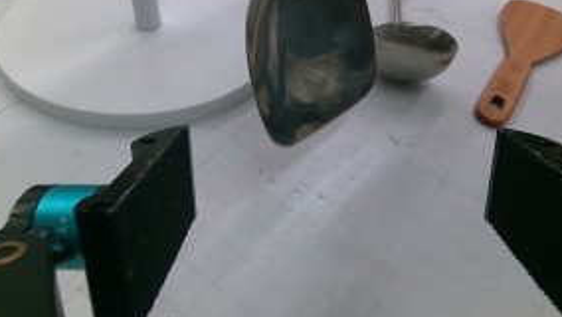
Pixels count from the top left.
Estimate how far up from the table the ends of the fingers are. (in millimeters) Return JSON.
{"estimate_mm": 119}
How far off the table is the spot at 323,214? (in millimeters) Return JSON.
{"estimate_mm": 0}
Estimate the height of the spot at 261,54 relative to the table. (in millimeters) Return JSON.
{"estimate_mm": 94}
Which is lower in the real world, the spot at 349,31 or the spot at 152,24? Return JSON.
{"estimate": "spot at 152,24"}
